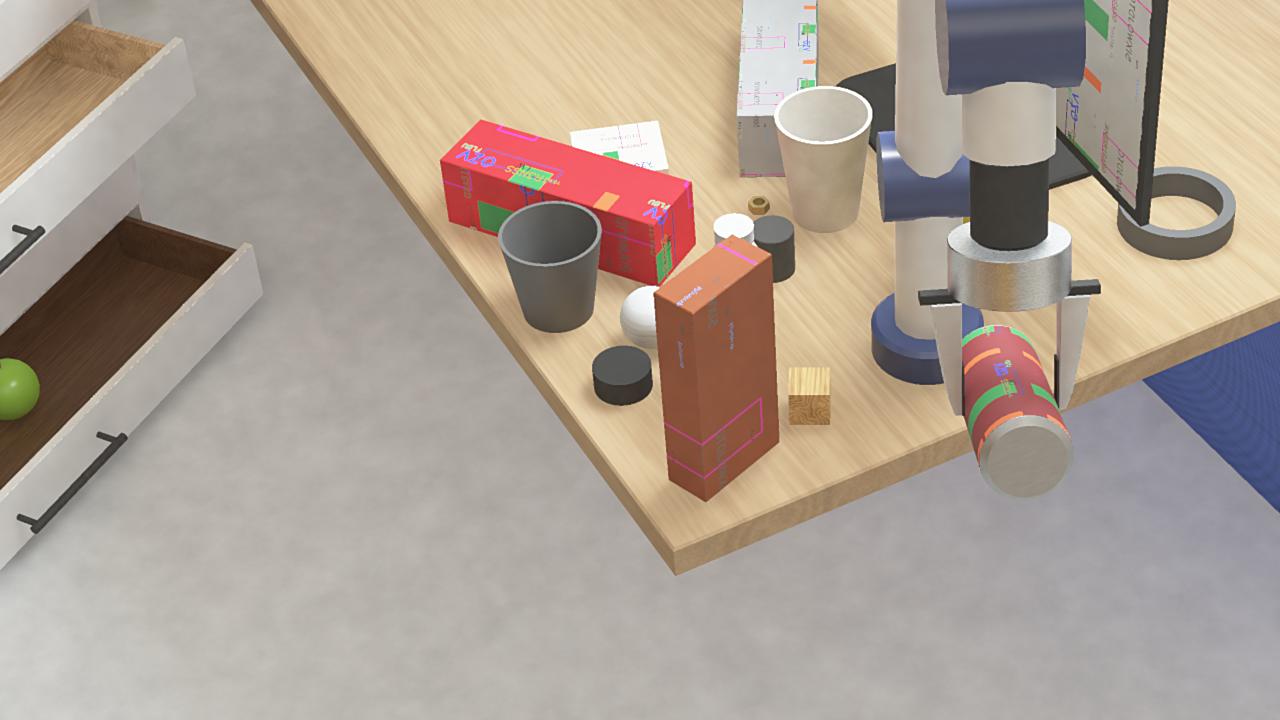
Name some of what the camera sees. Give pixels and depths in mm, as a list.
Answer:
- cup [553, 263]: 1970 mm
- nut [758, 205]: 2125 mm

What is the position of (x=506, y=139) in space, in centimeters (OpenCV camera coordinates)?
(-11.4, -18.8, 212.0)

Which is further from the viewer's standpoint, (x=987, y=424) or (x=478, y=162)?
(x=478, y=162)

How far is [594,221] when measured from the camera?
6.591 feet

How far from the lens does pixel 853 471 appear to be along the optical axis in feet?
6.194

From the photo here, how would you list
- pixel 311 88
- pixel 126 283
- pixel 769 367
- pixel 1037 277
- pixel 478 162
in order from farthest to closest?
pixel 311 88 → pixel 126 283 → pixel 478 162 → pixel 769 367 → pixel 1037 277

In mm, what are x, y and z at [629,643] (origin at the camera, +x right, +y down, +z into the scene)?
(-11, 305, 2676)

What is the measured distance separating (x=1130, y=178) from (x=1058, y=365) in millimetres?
515

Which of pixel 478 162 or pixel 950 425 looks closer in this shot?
pixel 950 425

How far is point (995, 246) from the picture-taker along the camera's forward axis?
1.387 metres

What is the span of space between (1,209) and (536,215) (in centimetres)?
89.5

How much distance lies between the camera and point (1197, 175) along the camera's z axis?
6.858ft

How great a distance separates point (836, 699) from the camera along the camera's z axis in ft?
8.523

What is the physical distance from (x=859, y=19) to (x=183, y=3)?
1.618 meters

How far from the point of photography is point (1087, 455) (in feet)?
9.328

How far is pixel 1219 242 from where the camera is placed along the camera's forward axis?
2.048 m

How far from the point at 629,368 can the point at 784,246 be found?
17.9 centimetres

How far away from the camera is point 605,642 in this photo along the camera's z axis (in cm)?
267.9
